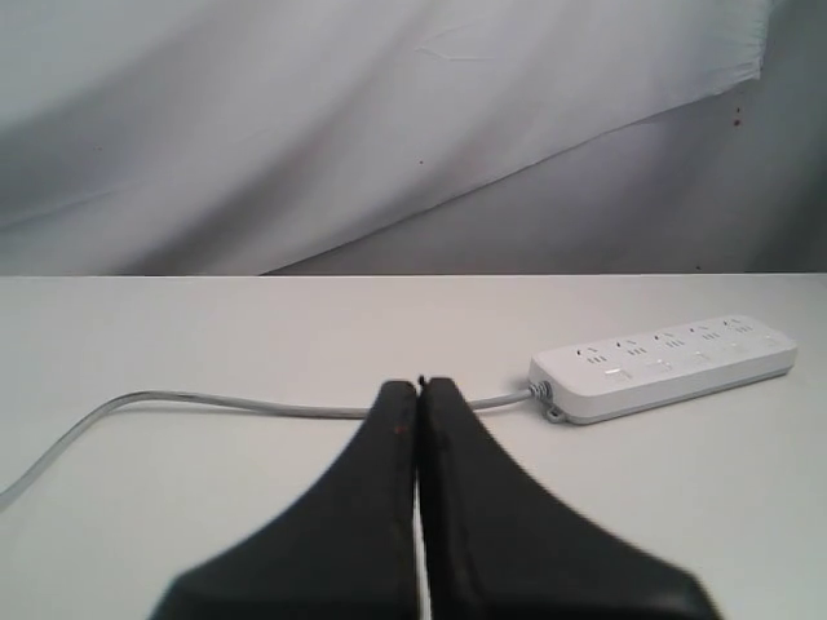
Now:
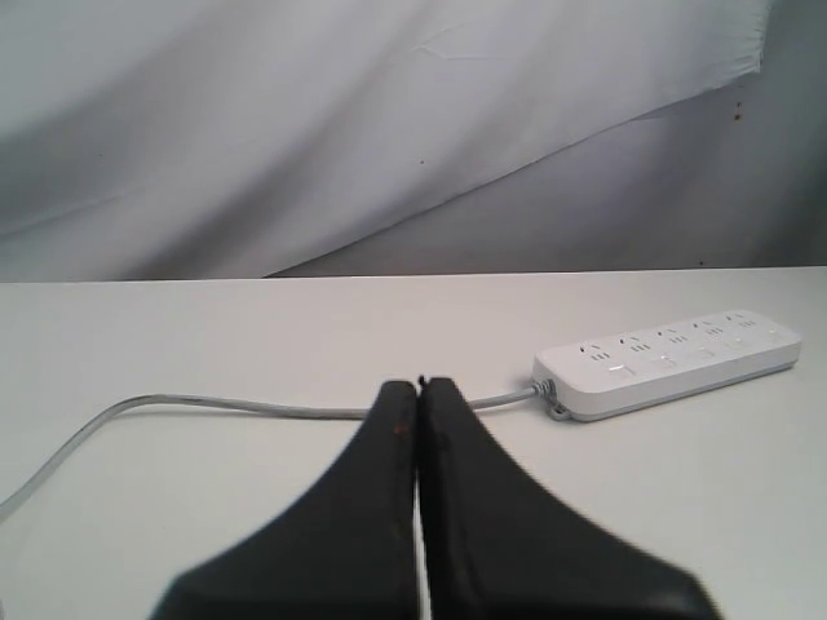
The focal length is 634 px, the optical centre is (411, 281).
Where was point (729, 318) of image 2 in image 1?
[726, 323]
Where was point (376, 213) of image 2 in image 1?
[375, 213]
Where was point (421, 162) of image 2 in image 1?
[421, 162]
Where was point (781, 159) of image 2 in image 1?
[779, 165]
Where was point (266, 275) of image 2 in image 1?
[264, 273]
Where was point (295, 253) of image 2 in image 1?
[293, 251]
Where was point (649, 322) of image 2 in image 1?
[646, 325]
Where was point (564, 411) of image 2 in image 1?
[559, 413]
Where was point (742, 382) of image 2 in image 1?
[738, 388]
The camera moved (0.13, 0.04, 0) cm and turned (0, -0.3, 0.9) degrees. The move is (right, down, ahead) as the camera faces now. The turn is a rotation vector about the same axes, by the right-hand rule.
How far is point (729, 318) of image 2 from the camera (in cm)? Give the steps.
Match in image 1: (726, 323)
Lens distortion: small
Without the rotation = (726, 323) rotated by (0, 0.3, -0.9) degrees = (731, 318)
Shift in x = 731 − 729 = 2 px, too small to triangulate
Depth ≈ 59.7 cm
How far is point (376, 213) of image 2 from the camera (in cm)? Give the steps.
Match in image 1: (375, 213)
Lens distortion: small
Without the rotation = (375, 213) rotated by (0, 0.3, -0.9) degrees = (377, 214)
Shift in x = 377 − 376 = 1 px, too small to triangulate
Depth ≈ 102.2 cm
